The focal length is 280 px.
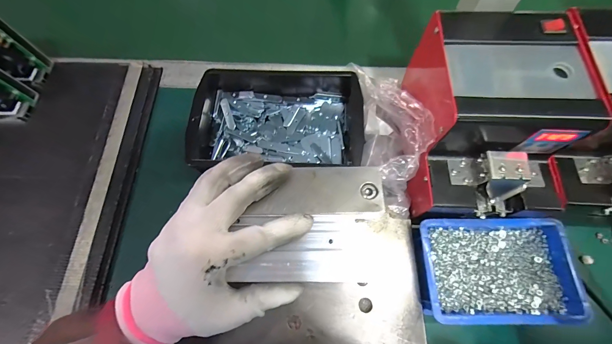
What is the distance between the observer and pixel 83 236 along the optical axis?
1.107 ft

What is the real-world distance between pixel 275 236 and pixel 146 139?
0.977ft

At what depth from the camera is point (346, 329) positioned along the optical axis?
0.920 feet

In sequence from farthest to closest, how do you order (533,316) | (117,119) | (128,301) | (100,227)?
1. (117,119)
2. (100,227)
3. (533,316)
4. (128,301)

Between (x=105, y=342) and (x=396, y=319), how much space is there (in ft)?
0.821

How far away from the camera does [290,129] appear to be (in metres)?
0.382

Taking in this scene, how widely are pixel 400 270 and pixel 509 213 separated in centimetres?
12.3

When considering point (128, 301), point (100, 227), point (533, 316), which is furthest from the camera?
point (100, 227)

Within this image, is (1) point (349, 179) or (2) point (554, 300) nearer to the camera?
(1) point (349, 179)

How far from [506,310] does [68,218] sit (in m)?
0.500

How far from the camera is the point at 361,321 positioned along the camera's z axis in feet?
0.927

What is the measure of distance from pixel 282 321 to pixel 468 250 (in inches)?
8.23

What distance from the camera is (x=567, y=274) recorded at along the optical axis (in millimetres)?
274

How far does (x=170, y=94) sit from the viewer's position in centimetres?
41.8

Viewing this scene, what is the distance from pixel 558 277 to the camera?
0.916ft

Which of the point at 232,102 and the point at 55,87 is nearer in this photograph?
the point at 232,102

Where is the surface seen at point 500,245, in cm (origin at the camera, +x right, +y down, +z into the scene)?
(21.0, 7.9, 29.6)

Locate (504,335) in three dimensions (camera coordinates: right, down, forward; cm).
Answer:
(21.2, 17.5, 29.4)

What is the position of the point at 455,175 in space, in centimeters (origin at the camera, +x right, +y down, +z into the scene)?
(14.9, 0.3, 27.5)

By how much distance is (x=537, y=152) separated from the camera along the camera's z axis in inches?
10.40

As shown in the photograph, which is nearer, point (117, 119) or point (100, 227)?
point (100, 227)

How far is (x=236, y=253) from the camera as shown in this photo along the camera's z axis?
18.7 cm

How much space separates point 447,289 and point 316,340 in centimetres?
14.2
